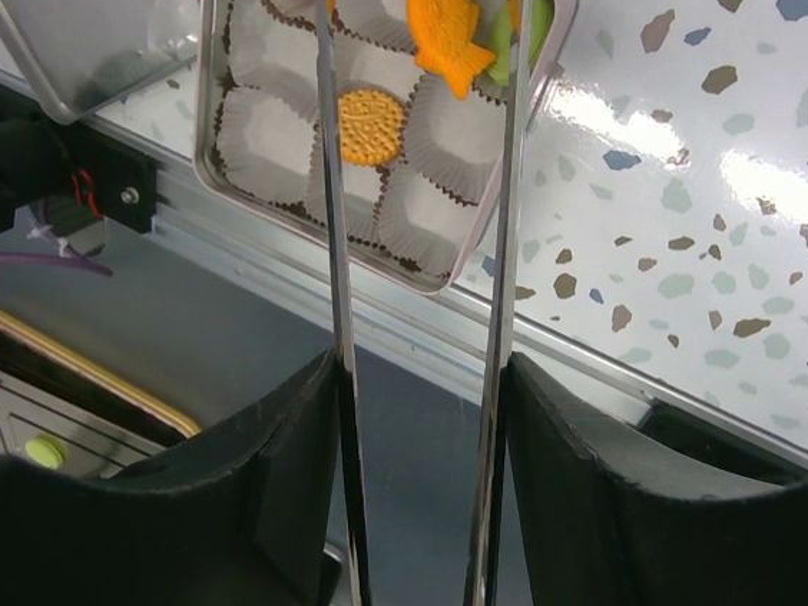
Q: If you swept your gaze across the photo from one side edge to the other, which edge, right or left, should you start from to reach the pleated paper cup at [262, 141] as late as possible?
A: right
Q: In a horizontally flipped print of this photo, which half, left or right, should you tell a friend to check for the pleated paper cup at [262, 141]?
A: right
